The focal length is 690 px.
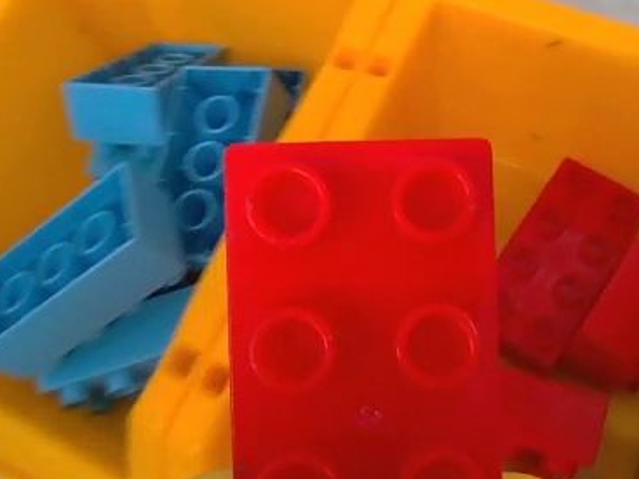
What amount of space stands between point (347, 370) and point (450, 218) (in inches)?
0.80

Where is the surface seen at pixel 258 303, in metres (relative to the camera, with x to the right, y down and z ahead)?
(-0.007, 0.007, 0.077)

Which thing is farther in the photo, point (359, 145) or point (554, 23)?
point (554, 23)

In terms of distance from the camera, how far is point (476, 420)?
0.07 metres

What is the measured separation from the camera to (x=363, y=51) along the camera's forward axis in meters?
0.18

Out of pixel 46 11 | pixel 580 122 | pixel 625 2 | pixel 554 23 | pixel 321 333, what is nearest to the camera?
pixel 321 333

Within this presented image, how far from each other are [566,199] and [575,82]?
4.3cm

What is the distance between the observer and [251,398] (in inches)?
2.99

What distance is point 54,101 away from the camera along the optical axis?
9.48 inches

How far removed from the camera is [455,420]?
2.89 inches

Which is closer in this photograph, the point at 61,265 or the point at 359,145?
the point at 359,145

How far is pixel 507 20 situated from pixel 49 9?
0.477ft

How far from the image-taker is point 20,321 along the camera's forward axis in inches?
7.63

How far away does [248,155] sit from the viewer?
7.9 centimetres

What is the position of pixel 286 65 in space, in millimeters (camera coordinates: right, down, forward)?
(-11, -60, 240)

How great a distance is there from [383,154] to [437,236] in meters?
0.01

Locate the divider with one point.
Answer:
(397, 25)

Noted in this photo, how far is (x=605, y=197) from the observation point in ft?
0.69
